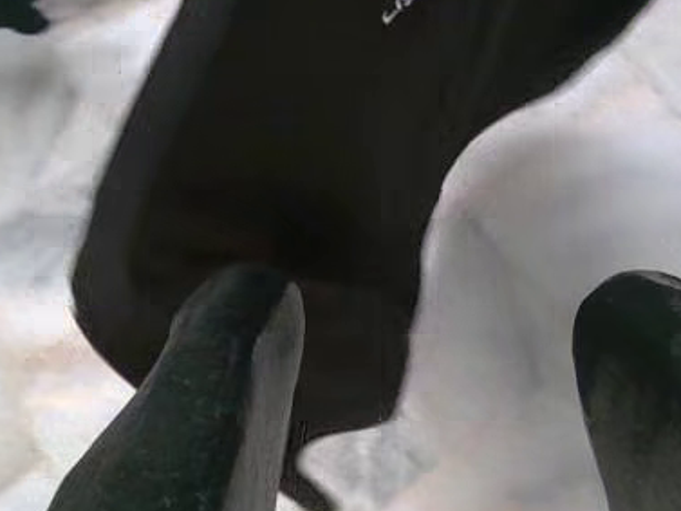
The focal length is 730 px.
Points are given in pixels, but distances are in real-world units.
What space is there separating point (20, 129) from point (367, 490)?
702 millimetres

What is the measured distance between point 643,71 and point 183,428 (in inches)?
36.58

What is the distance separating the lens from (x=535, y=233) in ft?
2.733

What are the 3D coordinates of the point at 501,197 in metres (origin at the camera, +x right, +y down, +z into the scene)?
(0.194, -0.069, 0.861)

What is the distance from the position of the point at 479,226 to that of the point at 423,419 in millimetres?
238

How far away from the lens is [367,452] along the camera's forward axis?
78.5 centimetres

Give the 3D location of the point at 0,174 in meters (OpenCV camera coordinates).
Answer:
(-0.468, -0.112, 1.030)

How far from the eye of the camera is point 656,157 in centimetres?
83.1

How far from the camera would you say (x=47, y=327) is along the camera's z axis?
93.0 centimetres

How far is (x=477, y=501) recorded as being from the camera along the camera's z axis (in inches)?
29.15

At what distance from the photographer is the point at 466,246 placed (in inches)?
33.46

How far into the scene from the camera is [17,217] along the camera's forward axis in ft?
3.275

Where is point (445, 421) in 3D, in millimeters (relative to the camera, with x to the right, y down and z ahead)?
(115, 181, 779)

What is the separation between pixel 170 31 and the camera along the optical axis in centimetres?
18.5

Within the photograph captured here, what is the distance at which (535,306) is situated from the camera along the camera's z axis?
802 millimetres
